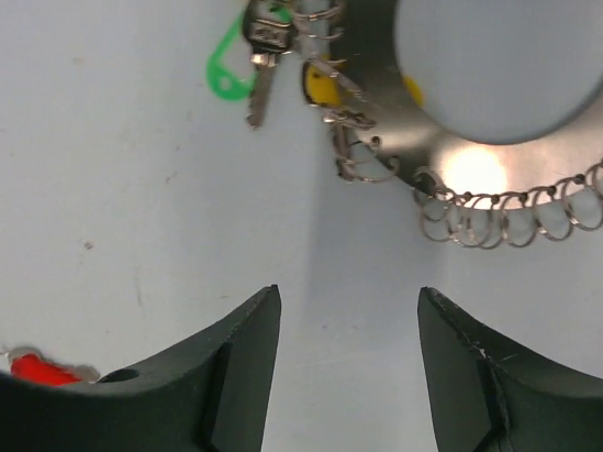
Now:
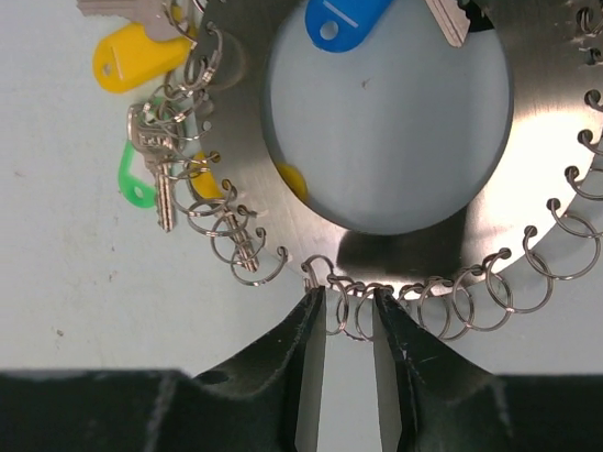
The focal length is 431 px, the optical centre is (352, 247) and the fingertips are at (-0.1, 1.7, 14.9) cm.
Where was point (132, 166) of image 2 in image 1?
[226, 56]
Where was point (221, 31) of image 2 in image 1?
out of view
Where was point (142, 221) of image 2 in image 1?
[221, 116]
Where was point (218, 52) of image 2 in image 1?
out of view
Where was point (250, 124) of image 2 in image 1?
[383, 31]
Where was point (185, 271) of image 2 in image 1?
[265, 173]
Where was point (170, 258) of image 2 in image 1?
[251, 160]
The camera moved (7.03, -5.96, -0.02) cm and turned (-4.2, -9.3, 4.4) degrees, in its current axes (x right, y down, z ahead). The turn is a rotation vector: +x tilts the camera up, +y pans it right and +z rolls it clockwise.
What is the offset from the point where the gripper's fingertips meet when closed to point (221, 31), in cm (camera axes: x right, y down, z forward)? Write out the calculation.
Same point in image 1: out of view, so can't triangulate
Depth by eye ≈ 15.3 cm
Right of the camera = (x − centre x) × depth ÷ focal length = (221 − 352) × 15.3 ÷ 431 = -4.7 cm
Down from the camera = (y − centre y) × depth ÷ focal length = (31 − 247) × 15.3 ÷ 431 = -7.7 cm
From the fingertips = (right, down, depth) − fingertips = (-4.7, -7.7, 15.3) − (-0.1, 1.7, 14.9) = (-4.6, -9.4, 0.4) cm
Between the fingers? no
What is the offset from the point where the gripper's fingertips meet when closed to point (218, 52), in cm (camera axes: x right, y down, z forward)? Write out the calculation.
Same point in image 1: out of view, so can't triangulate
Depth by eye ≈ 15.5 cm
Right of the camera = (x − centre x) × depth ÷ focal length = (218 − 352) × 15.5 ÷ 431 = -4.8 cm
Down from the camera = (y − centre y) × depth ÷ focal length = (52 − 247) × 15.5 ÷ 431 = -7.0 cm
From the fingertips = (right, down, depth) − fingertips = (-4.8, -7.0, 15.5) − (-0.1, 1.7, 14.9) = (-4.7, -8.7, 0.6) cm
Between the fingers? no
